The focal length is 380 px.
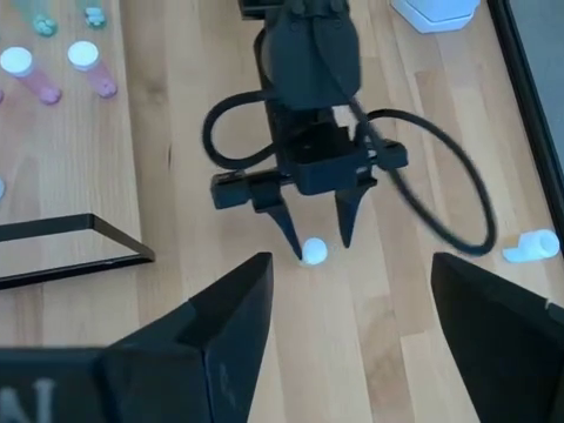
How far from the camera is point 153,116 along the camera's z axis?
47.3 centimetres

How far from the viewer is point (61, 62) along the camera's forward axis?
43.1cm

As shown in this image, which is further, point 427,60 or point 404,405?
point 427,60

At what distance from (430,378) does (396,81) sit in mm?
383

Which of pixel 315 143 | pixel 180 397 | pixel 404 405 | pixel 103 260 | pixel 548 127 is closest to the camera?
pixel 180 397

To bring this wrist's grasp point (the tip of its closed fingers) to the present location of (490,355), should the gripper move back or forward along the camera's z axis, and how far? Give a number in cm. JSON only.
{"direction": "back", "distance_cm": 3.5}

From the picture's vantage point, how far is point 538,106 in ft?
1.655

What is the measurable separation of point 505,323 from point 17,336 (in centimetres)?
46.9

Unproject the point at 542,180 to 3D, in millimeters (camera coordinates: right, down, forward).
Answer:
(357, -43, 491)

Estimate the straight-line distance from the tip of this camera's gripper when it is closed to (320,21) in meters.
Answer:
0.185

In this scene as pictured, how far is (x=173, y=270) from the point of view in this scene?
1.414 ft

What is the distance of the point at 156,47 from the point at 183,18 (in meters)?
0.057

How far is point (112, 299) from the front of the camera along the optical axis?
0.419 meters

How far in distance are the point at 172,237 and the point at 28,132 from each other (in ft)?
0.592

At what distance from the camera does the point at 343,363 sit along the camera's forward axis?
41.9 cm

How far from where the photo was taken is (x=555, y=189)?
0.476m

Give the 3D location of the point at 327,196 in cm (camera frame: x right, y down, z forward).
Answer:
(5.7, -1.8, 46.5)

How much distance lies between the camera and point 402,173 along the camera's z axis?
480 millimetres

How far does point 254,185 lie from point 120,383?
29.6cm

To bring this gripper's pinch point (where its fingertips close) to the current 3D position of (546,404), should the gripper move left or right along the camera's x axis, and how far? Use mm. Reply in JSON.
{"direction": "right", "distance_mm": 24}

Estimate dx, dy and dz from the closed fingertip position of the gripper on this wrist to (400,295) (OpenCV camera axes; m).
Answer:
(0.122, 0.082, 0.334)

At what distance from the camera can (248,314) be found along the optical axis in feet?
0.286

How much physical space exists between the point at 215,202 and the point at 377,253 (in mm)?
220

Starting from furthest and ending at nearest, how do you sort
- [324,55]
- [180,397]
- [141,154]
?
1. [141,154]
2. [324,55]
3. [180,397]

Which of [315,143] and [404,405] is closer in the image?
[315,143]

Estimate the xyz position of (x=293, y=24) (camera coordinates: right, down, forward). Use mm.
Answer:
(7, -115, 232)

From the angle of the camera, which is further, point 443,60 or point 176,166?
point 443,60
